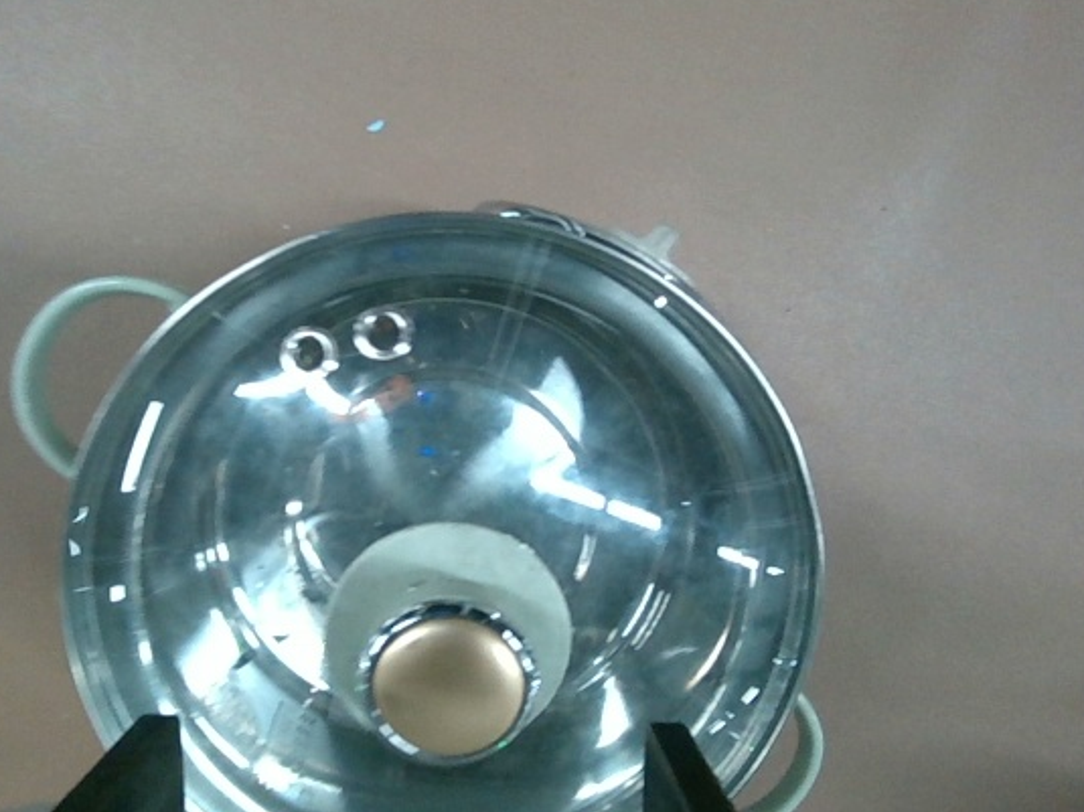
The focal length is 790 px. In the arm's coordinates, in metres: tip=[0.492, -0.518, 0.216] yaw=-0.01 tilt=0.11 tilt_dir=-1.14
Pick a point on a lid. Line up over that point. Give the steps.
Lid: at (487, 600)
Where the gripper would land: (416, 700)
Error right in the image ≈ 0.019 m
Error up in the image ≈ 0.019 m
Image right, in the arm's axes = (cos(yaw), sin(yaw)) = (cos(-0.01), sin(-0.01)) = (1.000, -0.010)
Image up, in the arm's axes = (-sin(yaw), cos(yaw)) = (0.010, 1.000)
Move = error right × image right + error up × image up = 0.019 × (1.000, -0.010) + 0.019 × (0.010, 1.000) = (0.019, 0.019) m
Target = tip + move = (0.492, -0.518) + (0.019, 0.019) = (0.511, -0.499) m
Distance to move = √(0.019² + 0.019²) = 0.027 m
Lined up before moving (within 0.02 m)? 0.027 ≥ 0.02, so no
